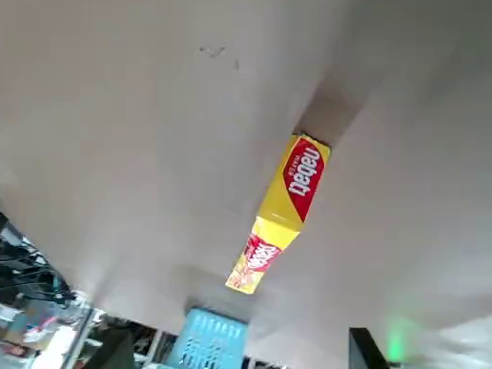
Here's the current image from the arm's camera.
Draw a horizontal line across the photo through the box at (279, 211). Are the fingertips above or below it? below
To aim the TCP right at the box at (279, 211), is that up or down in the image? up
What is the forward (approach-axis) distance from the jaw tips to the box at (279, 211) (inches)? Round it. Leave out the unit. 5
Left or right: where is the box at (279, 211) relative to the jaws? right
